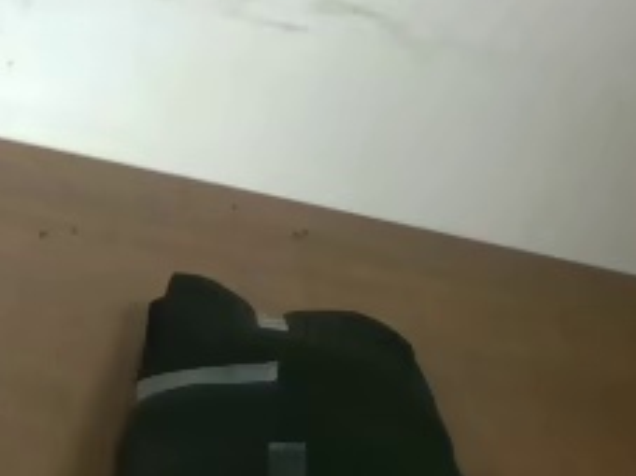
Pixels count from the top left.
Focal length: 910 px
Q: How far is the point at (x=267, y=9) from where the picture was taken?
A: 0.576 m
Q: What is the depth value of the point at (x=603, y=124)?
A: 0.639 m
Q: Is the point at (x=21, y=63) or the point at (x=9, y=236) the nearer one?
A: The point at (x=9, y=236)
